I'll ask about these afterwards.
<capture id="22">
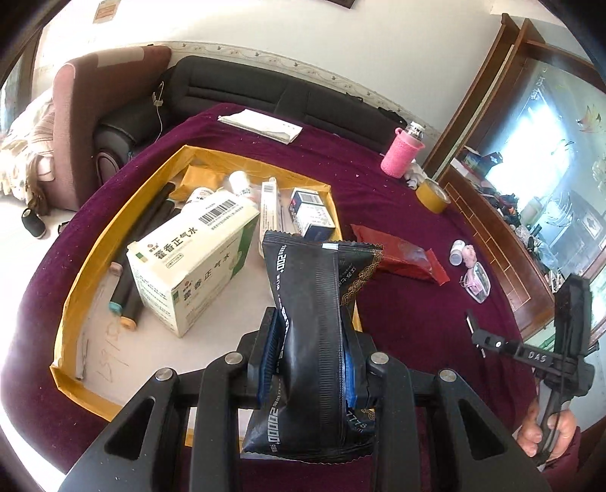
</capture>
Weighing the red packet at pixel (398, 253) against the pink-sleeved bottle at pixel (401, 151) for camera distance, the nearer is the red packet.
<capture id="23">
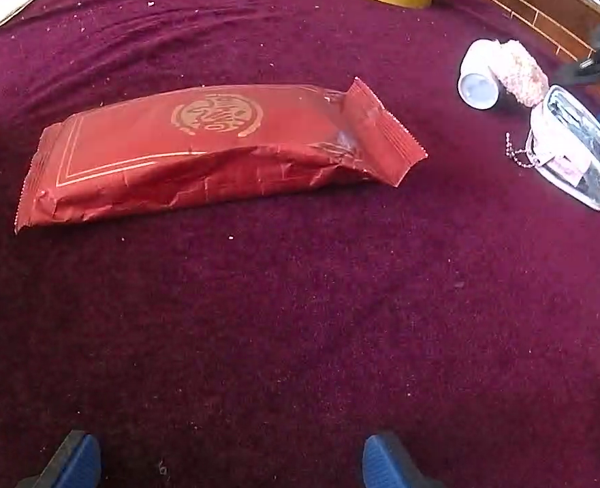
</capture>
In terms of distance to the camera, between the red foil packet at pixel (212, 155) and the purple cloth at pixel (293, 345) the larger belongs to the red foil packet.
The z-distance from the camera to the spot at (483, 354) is 14.2 centimeters.
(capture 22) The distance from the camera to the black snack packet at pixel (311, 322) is 10.1 centimeters.
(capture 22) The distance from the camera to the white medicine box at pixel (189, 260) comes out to 12.4 centimeters.
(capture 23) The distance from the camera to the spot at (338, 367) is 13.1 centimeters.
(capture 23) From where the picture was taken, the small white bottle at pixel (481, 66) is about 24.8 centimeters away.
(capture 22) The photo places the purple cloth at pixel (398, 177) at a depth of 63.2 centimeters.
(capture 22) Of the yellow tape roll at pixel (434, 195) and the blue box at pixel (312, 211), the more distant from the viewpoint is the yellow tape roll.
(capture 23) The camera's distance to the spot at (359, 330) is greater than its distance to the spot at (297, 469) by 3.3 centimeters.
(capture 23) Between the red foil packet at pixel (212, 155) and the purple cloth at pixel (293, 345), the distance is 8.0 centimeters.
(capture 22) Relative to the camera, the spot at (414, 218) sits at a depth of 48.6 centimeters.
